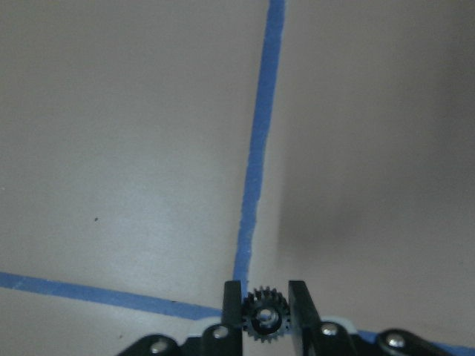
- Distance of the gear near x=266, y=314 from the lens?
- Roughly 6.0 inches
